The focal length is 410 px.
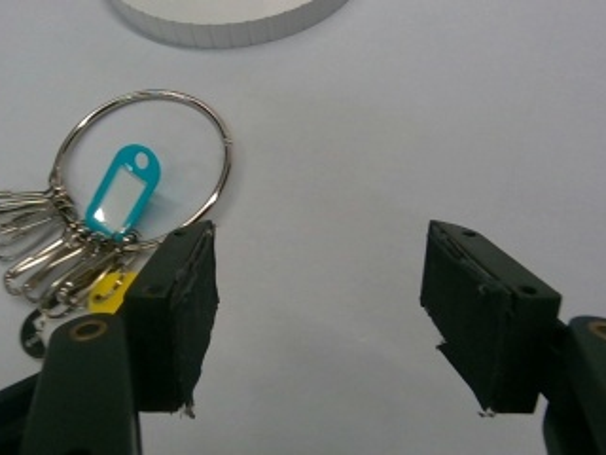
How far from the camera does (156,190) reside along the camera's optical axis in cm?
19.0

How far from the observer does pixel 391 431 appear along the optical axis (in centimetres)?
14.9

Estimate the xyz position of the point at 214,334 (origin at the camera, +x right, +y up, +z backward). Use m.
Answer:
(-0.036, -0.043, -0.164)

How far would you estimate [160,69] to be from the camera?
22.0cm

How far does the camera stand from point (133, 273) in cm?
16.6

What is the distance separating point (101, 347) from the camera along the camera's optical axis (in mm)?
61

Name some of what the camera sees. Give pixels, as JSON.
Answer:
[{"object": "ring", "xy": [222, 158]}]

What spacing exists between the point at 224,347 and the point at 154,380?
9.7 cm

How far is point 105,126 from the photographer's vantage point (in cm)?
20.6

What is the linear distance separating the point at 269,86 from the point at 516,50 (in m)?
0.131

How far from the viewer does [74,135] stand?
200mm

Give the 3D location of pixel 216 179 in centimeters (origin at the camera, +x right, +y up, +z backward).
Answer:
(-4.1, 2.3, -19.2)

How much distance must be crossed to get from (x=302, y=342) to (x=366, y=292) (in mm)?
33

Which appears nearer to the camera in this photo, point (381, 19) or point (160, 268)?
point (160, 268)

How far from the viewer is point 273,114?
20.6 cm

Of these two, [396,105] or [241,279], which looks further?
[396,105]

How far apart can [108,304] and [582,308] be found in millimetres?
187
